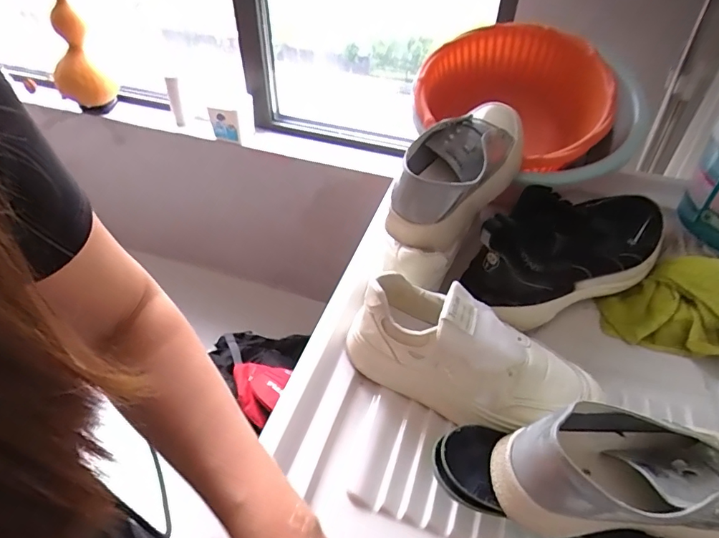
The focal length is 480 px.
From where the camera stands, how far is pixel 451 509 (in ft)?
1.396

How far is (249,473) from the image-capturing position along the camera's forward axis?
322 mm

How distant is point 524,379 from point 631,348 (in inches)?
8.68

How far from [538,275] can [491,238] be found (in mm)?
71

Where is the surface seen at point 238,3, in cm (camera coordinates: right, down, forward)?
(-31.9, -70.0, 126.4)

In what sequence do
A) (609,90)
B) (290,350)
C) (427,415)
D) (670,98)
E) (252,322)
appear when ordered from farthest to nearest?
(252,322) > (290,350) > (670,98) > (609,90) > (427,415)

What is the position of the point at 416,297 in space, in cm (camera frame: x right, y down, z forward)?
(6.1, 3.0, 51.1)

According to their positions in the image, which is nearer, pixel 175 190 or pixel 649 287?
pixel 649 287

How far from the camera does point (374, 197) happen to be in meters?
1.422

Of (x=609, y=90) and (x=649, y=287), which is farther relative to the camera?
(x=609, y=90)

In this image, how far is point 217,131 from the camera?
143.3 cm

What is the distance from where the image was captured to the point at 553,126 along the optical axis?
2.685ft

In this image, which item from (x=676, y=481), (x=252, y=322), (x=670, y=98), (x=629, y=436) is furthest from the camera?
(x=252, y=322)

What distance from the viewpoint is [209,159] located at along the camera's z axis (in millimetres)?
1525

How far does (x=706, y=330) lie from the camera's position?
56.9 cm

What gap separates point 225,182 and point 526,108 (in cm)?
104.1

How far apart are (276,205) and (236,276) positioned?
423 millimetres

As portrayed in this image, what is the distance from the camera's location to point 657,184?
0.815 meters

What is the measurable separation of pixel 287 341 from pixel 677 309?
1164mm

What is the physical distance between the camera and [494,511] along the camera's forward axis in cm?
39.2

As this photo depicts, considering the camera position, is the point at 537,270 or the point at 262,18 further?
the point at 262,18

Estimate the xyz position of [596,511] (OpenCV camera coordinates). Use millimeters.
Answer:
(167, 171, 338)

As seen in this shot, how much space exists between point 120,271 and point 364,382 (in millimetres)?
283
